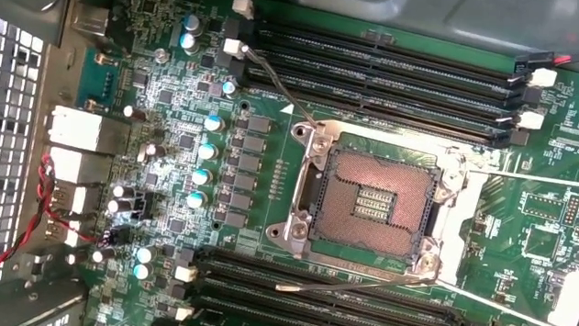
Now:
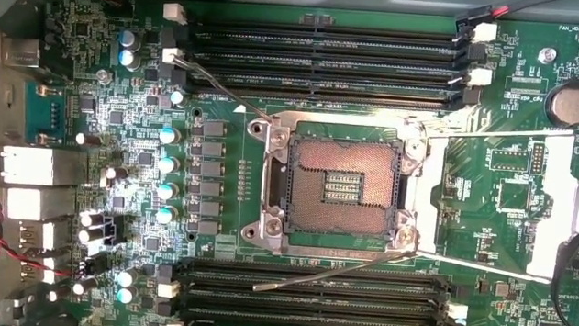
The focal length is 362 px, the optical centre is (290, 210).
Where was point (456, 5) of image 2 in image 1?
[519, 46]
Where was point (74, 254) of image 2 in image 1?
[99, 222]
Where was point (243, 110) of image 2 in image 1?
[290, 112]
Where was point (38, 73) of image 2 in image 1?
[99, 41]
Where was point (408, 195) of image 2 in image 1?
[437, 223]
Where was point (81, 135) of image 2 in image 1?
[129, 108]
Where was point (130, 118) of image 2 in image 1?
[179, 100]
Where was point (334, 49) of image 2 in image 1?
[390, 68]
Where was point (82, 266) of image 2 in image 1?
[106, 235]
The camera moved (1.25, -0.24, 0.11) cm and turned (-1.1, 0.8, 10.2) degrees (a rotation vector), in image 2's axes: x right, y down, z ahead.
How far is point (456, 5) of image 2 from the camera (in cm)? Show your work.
Match in image 1: (519, 46)
Lens distortion: small
With the camera's turn undone = (519, 46) rotated by (1.1, -0.8, -10.2) degrees = (481, 1)
Disparity in x = 481 - 456 = 25 px
Pixels from centre = 481 - 290 = 191 px
Depth = (focal length · move right - pixels from centre · move ahead) / disparity = (362 · 1.25 - 191 · 0.11) / 25 = (452.5 - 21.01) / 25 = 431.49 / 25 = 17.3 cm
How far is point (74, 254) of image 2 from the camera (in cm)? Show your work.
Match in image 1: (99, 222)
Lens distortion: small
With the camera's turn undone = (99, 222) rotated by (1.1, -0.8, -10.2) degrees = (97, 249)
Disparity in x = 97 - 74 = 23 px
Pixels from centre = 97 - 290 = -193 px
Depth = (focal length · move right - pixels from centre · move ahead) / disparity = (362 · 1.25 - (-193) · 0.11) / 23 = (452.5 - (-21.23)) / 23 = 473.73 / 23 = 20.6 cm
